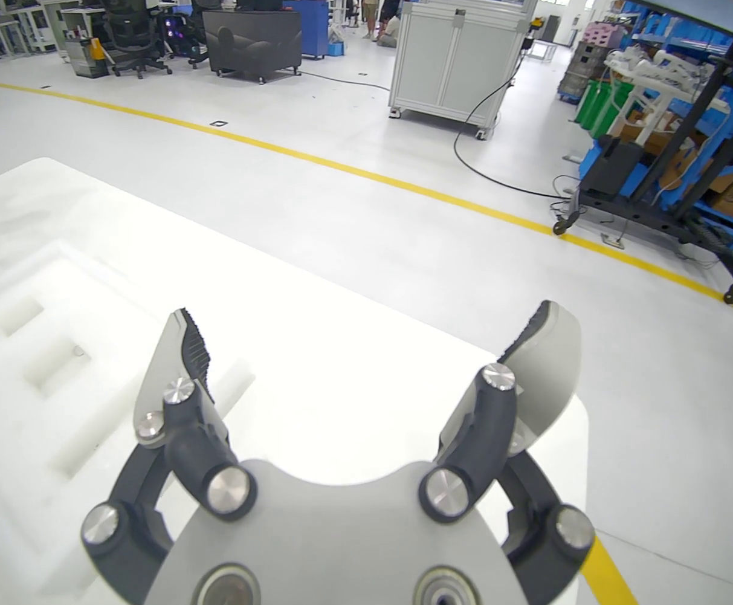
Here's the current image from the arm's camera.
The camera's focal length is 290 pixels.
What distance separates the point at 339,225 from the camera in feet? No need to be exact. 5 feet
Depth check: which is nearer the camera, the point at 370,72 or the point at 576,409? The point at 576,409
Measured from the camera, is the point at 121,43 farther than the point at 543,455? Yes
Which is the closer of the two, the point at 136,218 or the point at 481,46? The point at 136,218
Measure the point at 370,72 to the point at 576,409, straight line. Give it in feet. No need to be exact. 15 feet
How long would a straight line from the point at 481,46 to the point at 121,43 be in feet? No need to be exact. 13 feet
